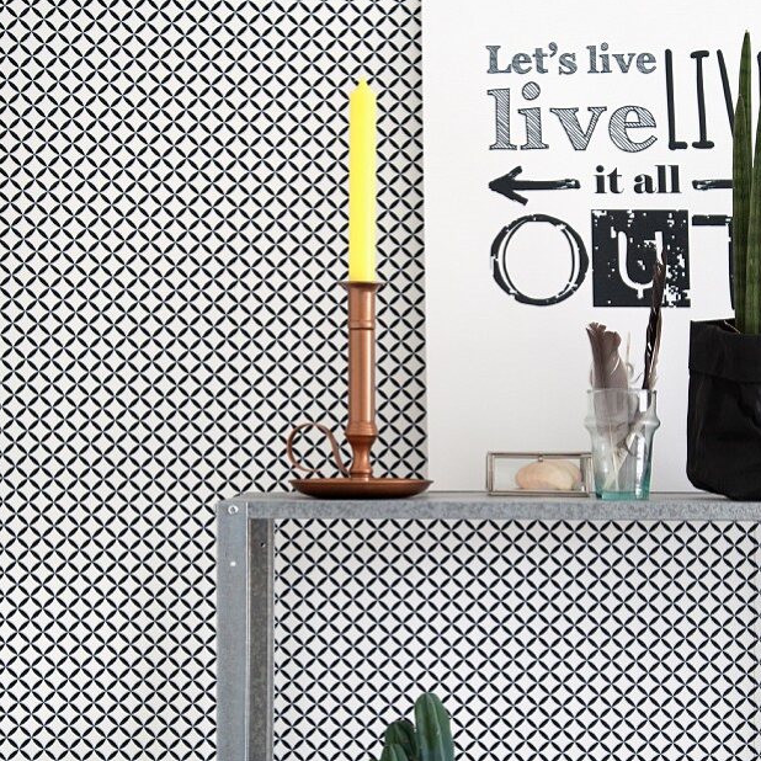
How much is the distance from the yellow taper candle at (361, 186) to the glass vase at (622, 442)? Spell it out. -> One foot
How much is the distance from the point at (308, 342) to the small glass display box at (541, 474)? Spell it out. -> One foot
How much is the distance from the dried feather at (654, 325) to the copper candlestick holder at (358, 416)? Spell it out. -> One foot
How much is the distance from the point at (154, 127) to the point at (429, 196)? Spell it out. -> One foot
Checking: how far is the small glass display box from my camera right now? Spell it out. -> Six feet
So how far away from us is the yellow taper candle in this picture? Spell it out. -> Six feet
Tell me the distance from the camera to the copper candlestick holder. Spell it out. -> Six feet
